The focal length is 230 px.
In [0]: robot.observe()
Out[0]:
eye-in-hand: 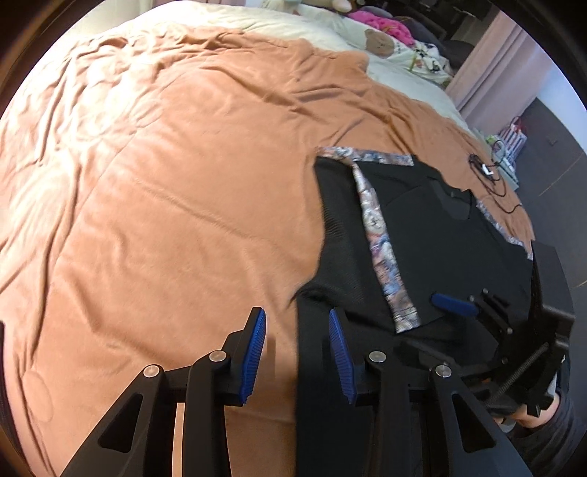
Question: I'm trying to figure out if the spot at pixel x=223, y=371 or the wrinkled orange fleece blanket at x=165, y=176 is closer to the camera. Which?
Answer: the spot at pixel x=223, y=371

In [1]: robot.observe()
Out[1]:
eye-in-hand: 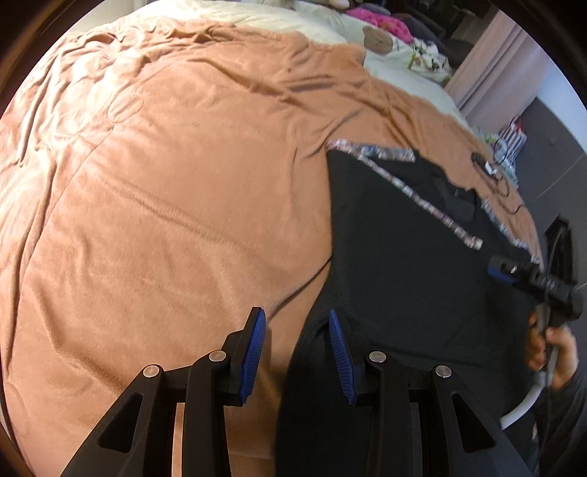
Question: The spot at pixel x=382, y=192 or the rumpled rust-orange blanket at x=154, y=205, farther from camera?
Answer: the spot at pixel x=382, y=192

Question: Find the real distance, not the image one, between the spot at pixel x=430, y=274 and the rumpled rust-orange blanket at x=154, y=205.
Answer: ~25.9 cm

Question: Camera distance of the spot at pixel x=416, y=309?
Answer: ~17.2 cm

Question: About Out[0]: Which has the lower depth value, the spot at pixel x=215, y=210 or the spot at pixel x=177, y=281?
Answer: the spot at pixel x=177, y=281

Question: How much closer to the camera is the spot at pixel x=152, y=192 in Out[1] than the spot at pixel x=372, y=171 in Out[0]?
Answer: 11.8 cm

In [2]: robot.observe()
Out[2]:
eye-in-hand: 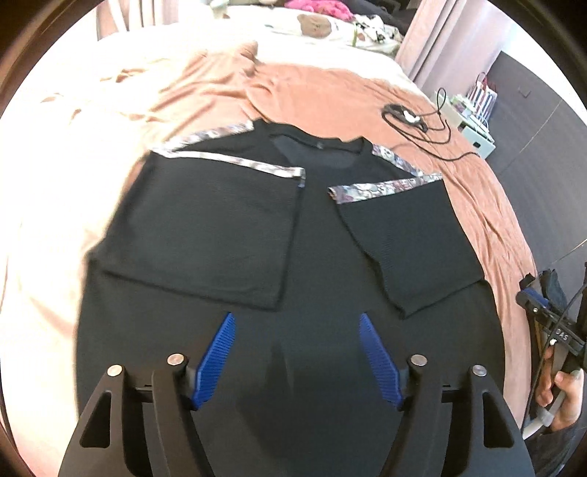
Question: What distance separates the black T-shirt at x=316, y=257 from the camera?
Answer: ~24.4 cm

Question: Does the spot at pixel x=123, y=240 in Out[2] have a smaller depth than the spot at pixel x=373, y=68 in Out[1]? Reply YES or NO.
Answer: YES

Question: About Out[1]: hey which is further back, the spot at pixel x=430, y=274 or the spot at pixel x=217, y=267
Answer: the spot at pixel x=430, y=274

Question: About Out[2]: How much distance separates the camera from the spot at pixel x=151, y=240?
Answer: ~21.2 cm

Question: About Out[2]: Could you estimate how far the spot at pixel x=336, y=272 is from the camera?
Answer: ~24.1 cm

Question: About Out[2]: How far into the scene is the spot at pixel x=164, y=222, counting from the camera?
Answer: ~22.4 cm

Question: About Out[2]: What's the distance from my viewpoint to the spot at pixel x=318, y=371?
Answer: ~19.1 cm

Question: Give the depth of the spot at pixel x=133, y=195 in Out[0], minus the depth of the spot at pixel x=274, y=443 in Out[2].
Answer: 3.5 cm

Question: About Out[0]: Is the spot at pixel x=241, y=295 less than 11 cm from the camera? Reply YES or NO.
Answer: NO

